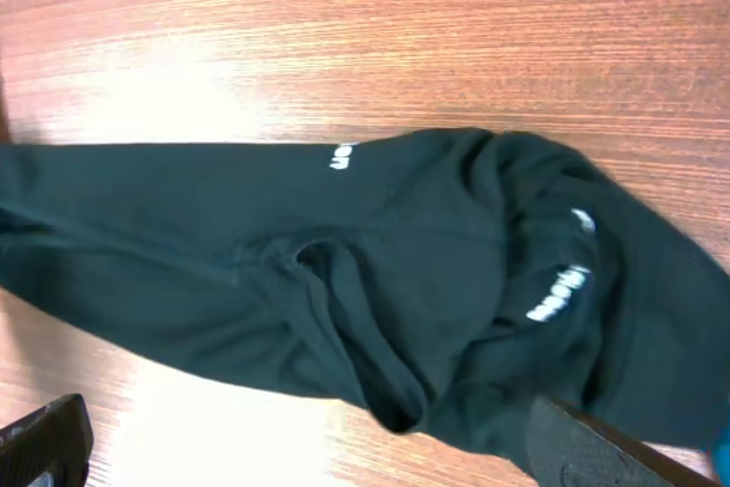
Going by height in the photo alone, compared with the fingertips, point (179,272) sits higher.
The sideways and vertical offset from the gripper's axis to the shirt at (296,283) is 1.7 cm to the left and 8.2 cm down.
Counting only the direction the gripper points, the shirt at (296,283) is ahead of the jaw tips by 21.1 cm.
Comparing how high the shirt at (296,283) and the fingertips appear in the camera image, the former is higher.
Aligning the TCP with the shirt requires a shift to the left.
